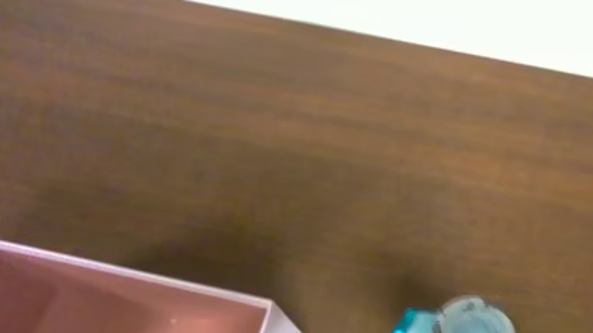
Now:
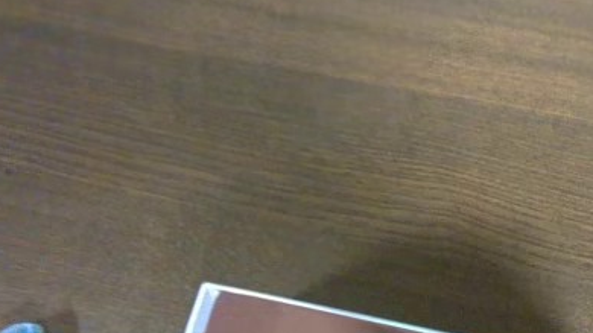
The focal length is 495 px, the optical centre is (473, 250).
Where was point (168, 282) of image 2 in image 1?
out of view
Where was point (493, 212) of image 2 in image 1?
[254, 224]
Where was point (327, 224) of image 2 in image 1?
[114, 230]
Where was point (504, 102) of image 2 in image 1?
[279, 145]
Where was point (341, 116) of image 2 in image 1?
[146, 151]
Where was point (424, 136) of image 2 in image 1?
[211, 167]
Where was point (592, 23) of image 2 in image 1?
[360, 93]
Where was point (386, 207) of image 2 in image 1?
[167, 218]
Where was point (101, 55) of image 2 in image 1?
out of view
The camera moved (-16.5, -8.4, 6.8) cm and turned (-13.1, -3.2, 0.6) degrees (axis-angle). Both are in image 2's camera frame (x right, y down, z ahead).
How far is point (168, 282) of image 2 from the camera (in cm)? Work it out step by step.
Match in image 1: out of view, so can't triangulate
Depth by eye ≈ 30.4 cm
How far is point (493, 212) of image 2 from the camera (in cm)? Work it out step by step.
Match in image 1: (254, 224)
Lens distortion: small
Without the rotation = (254, 224) rotated by (13.1, 3.2, -0.6) degrees = (278, 111)
Shift in x = 278 - 493 = -215 px
Pixels from centre = 278 - 473 = -195 px
Depth = (focal length · move right - pixels from centre · move ahead) / shift = (495 · (-16.5) - (-195) · 6.8) / (-215) = (-8167.5 - (-1326)) / (-215) = -6841.5 / (-215) = 31.8 cm
